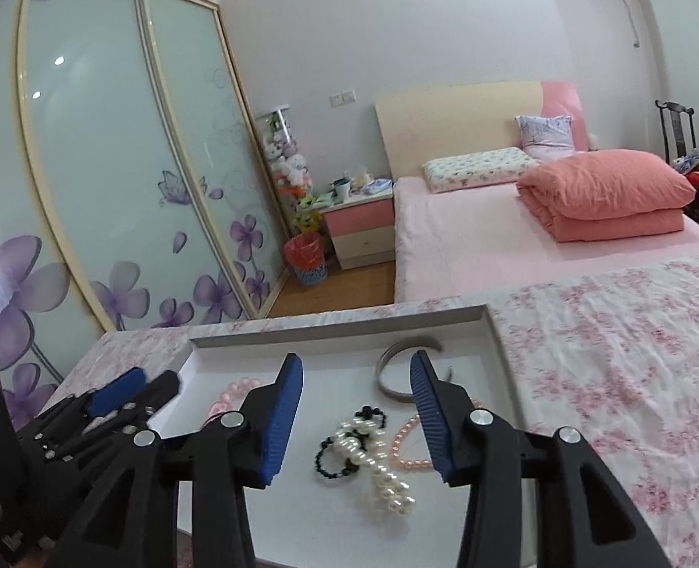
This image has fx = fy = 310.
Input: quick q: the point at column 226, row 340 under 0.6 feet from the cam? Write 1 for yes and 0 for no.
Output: 0
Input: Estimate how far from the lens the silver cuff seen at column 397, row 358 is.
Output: 0.9 feet
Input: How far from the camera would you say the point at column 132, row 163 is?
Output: 3.2 feet
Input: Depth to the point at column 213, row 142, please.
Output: 5.0 feet
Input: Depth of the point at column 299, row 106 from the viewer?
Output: 6.1 feet
